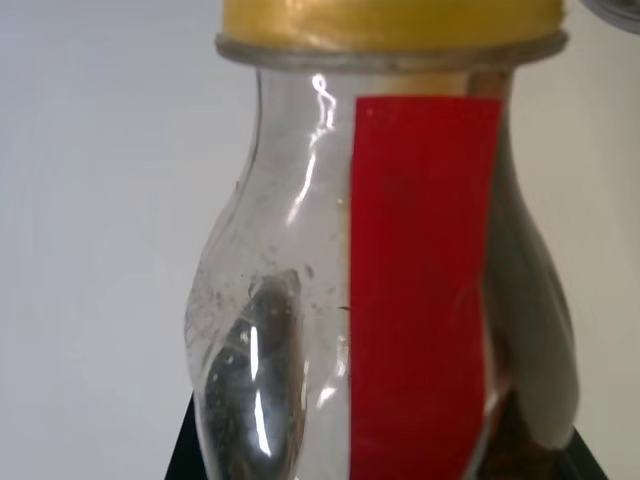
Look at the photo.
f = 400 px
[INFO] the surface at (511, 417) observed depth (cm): 6
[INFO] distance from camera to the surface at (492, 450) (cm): 6
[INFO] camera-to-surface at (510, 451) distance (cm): 5
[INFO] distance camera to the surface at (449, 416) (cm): 8
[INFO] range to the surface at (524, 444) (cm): 5
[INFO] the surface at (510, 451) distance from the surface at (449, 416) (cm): 3
